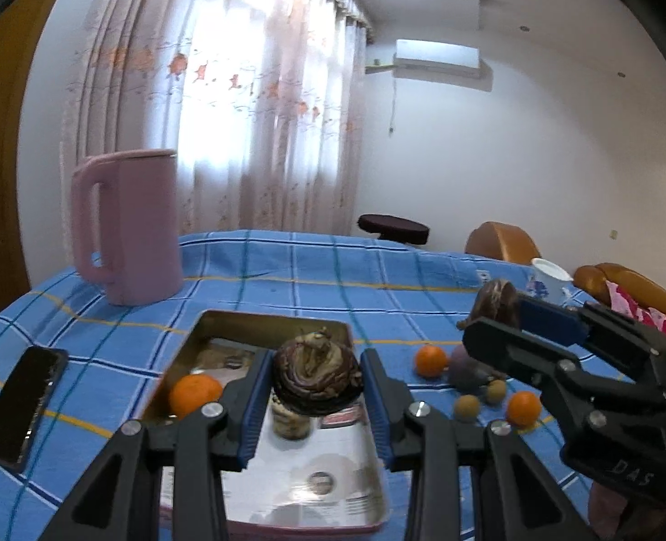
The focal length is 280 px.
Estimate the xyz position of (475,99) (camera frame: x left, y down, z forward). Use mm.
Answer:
(-1335, -1596, 1968)

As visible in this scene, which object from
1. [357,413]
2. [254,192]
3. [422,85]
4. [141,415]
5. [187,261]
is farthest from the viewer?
[422,85]

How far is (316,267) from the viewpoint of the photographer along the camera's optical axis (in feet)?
1.54

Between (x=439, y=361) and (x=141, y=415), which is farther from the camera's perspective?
(x=439, y=361)

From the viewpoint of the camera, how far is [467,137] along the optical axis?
6.975 ft

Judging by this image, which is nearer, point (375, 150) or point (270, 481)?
point (270, 481)

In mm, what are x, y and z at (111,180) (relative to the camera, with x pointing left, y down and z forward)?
(270, -118, 249)

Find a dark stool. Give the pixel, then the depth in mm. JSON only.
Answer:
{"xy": [393, 226], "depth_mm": 2121}

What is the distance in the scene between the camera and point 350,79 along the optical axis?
1976 millimetres

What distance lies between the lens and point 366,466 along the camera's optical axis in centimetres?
16.2

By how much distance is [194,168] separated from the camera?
1035 millimetres

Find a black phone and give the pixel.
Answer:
(24, 406)

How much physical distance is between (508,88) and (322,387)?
2.96 metres

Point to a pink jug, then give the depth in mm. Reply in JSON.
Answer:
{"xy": [127, 226], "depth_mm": 282}

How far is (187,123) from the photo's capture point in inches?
34.96

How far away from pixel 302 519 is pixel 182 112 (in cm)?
119.7

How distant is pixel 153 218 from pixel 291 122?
143.3 cm

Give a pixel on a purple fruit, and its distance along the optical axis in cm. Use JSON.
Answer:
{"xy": [465, 372], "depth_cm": 23.7}

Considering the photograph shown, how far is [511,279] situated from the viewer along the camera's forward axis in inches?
20.82

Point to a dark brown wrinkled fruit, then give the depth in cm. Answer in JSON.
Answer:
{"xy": [316, 376], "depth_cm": 10.2}

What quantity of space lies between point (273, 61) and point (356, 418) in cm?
157.7

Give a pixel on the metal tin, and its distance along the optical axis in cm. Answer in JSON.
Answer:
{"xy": [252, 324], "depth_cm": 26.4}

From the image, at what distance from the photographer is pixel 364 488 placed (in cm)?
14.3
